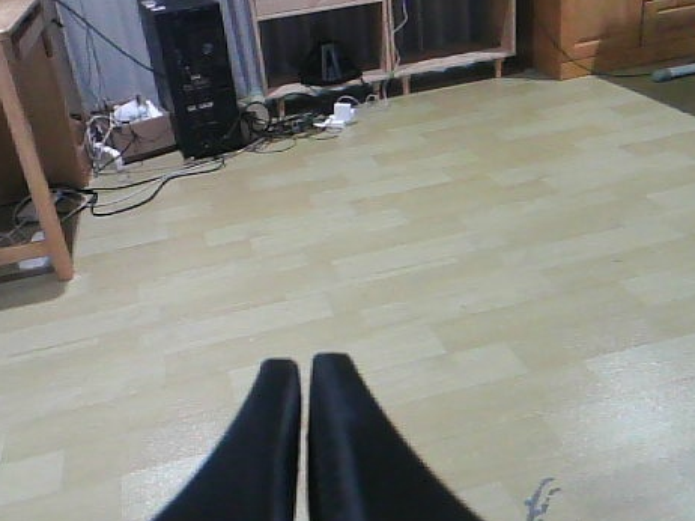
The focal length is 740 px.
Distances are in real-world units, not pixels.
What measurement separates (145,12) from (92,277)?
128.1 cm

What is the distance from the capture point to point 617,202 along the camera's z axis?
2252mm

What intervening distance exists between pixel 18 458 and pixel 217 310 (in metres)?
0.595

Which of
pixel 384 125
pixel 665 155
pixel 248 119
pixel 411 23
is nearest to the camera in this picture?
pixel 665 155

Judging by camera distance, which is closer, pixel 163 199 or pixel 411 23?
pixel 163 199

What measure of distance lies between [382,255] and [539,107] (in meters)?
1.337

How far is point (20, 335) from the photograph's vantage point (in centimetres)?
191.6

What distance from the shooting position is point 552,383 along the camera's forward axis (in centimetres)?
156.0

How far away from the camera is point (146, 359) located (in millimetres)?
1764

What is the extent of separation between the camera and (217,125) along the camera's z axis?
291.4 cm

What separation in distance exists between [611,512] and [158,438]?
84.8 cm

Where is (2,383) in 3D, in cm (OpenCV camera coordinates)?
(-81.5, 29.0, 173.7)

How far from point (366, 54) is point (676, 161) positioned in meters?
1.630

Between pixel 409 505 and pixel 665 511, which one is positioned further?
pixel 665 511

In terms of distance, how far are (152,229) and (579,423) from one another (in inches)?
58.77

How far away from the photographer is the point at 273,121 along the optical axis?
3.270 m

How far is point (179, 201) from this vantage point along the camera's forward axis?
2.605m

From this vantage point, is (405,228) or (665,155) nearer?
(405,228)

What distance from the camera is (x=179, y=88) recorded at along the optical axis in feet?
9.166

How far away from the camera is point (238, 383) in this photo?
1639 millimetres

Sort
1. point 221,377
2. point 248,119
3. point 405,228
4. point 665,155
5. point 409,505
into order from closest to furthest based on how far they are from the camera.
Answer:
1. point 409,505
2. point 221,377
3. point 405,228
4. point 665,155
5. point 248,119

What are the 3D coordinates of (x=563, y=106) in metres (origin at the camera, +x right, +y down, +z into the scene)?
(0.877, -0.631, 3.065)

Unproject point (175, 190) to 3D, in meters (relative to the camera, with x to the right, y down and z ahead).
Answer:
(-0.636, -0.258, 2.697)
